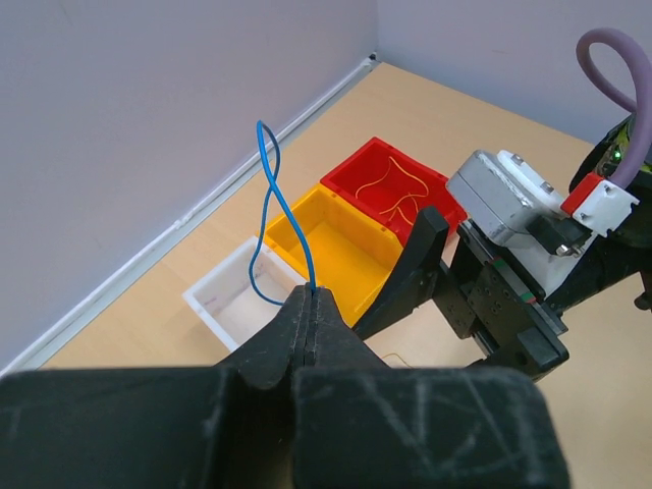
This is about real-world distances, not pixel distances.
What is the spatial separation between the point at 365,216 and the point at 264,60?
0.998ft

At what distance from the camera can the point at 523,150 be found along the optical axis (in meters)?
0.666

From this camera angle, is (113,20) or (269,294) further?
(269,294)

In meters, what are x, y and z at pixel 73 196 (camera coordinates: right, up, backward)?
(-0.312, 0.066, -0.483)

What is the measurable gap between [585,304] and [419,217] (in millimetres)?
404

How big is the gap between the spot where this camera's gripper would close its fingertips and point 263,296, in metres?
0.409

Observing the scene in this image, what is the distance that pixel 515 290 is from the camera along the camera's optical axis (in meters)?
0.203

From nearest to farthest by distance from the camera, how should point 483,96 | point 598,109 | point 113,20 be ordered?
1. point 113,20
2. point 598,109
3. point 483,96

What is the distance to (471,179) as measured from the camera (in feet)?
0.594

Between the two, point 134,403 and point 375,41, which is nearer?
point 134,403

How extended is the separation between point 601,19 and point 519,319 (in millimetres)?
579

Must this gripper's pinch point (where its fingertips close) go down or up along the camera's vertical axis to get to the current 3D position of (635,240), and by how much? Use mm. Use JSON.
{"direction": "up", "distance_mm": 21}

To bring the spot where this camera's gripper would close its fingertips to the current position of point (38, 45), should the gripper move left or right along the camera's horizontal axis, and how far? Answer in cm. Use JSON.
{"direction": "left", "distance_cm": 27.1}

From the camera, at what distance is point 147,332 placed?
543mm

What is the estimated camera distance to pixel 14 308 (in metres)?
0.498

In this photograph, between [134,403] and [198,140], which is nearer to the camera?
[134,403]

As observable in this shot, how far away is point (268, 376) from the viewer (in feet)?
0.226

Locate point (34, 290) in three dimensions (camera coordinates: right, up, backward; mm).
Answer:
(-378, -52, -506)

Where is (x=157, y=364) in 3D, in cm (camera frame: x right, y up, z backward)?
(-22.4, -14.9, -51.8)

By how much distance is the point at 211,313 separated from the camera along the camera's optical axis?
0.532m

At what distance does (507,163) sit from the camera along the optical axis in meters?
0.169

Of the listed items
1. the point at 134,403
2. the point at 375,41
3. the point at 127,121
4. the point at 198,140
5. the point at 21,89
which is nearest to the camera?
the point at 134,403

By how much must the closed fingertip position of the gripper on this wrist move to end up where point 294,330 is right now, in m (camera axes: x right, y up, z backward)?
(-0.003, -0.004, 0.050)

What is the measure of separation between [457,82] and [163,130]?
55.3cm

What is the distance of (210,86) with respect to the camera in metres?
0.558

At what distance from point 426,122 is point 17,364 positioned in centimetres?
73.5

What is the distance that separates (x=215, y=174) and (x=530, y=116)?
1.875 ft
